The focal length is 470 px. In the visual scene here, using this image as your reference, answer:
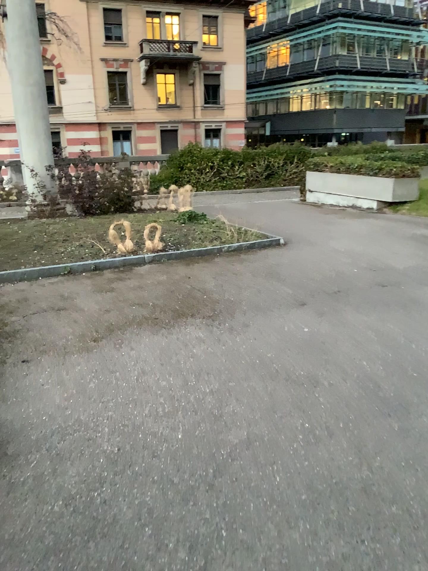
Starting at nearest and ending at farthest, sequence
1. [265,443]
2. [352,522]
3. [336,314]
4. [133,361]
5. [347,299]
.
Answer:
1. [352,522]
2. [265,443]
3. [133,361]
4. [336,314]
5. [347,299]

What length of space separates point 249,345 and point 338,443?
3.68 ft

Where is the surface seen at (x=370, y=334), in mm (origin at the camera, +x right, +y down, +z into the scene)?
(1098, 387, 3307)

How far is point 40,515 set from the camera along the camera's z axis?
187 centimetres

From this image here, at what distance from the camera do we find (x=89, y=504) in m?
1.91

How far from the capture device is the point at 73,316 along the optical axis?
383cm

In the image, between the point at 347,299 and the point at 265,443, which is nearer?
the point at 265,443

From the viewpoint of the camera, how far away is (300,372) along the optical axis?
2852 millimetres

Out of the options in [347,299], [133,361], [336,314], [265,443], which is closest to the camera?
[265,443]

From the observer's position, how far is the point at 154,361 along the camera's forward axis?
3072mm

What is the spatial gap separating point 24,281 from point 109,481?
10.5 ft

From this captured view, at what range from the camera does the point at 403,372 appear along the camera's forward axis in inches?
110

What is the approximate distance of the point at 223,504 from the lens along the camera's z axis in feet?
6.19

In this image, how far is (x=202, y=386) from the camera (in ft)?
9.03

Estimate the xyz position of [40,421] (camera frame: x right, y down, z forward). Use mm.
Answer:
(-904, 744, 2473)

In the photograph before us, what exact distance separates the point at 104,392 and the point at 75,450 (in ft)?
1.68

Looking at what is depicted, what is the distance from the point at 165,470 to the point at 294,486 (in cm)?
56

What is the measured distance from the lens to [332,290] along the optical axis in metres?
4.16

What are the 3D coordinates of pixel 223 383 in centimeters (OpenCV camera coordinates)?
(6, 61, 277)

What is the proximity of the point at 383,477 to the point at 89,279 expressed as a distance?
3511 mm

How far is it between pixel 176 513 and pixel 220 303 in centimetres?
227
